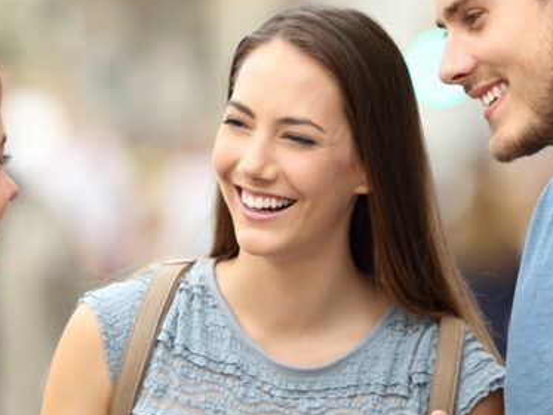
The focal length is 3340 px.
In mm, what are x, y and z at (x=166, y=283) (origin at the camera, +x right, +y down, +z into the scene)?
(-257, 179, 7821)

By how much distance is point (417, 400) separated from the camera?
7.55 m

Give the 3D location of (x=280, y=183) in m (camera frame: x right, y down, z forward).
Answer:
(0.01, -0.06, 7.57)

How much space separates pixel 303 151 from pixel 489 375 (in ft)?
2.21

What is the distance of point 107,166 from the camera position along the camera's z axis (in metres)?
23.8

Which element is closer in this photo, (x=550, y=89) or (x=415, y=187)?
(x=550, y=89)

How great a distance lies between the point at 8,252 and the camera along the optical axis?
17492 millimetres

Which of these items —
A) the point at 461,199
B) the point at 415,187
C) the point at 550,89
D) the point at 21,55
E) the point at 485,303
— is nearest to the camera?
the point at 550,89

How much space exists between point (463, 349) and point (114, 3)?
202ft

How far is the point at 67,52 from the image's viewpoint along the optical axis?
5335 cm

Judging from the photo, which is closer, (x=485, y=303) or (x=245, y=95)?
(x=245, y=95)

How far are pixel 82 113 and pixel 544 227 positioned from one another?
15.5 metres

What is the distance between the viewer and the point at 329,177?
7685mm

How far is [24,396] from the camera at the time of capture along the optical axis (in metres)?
17.3

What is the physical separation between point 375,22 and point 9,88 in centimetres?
1484

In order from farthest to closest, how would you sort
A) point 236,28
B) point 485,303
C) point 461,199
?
point 236,28, point 461,199, point 485,303

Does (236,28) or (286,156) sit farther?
(236,28)

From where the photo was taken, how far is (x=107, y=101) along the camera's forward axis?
6144 centimetres

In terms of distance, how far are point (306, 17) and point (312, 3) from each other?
0.25m

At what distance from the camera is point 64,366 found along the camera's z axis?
750 centimetres

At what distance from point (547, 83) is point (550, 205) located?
52 centimetres

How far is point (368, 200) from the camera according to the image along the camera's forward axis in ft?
26.4

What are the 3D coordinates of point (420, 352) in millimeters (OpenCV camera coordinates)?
(330, 332, 7674)
